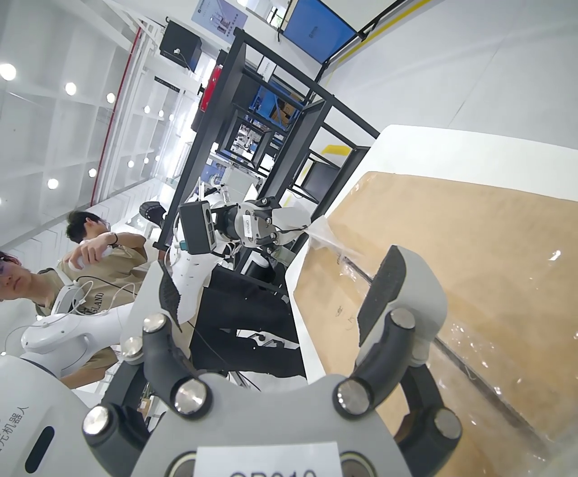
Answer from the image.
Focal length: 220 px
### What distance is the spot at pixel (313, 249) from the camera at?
Around 0.365 m

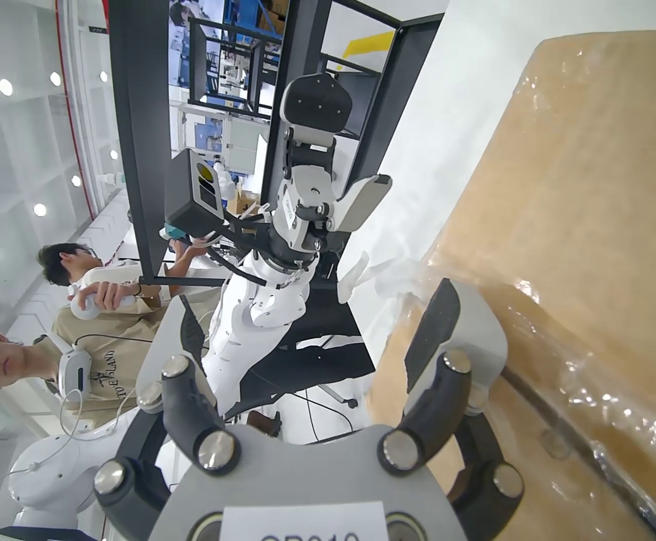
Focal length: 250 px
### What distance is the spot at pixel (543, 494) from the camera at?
Around 0.080 m

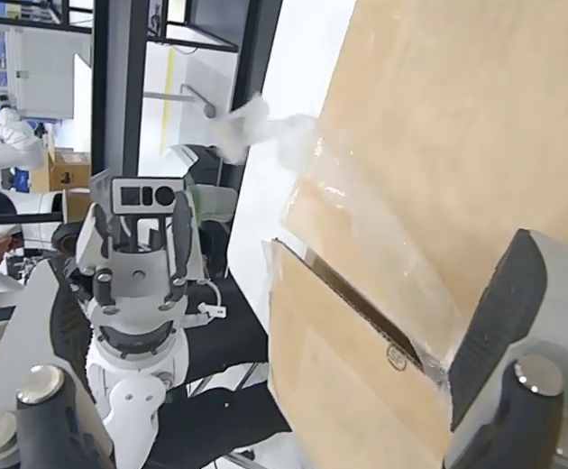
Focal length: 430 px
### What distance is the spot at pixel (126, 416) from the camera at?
Around 0.426 m

